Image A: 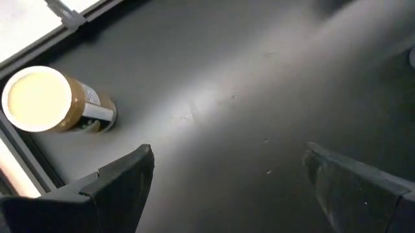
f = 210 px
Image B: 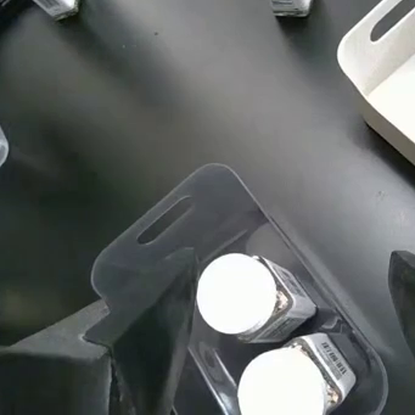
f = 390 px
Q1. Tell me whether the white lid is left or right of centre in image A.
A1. left

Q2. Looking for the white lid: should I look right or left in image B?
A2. right

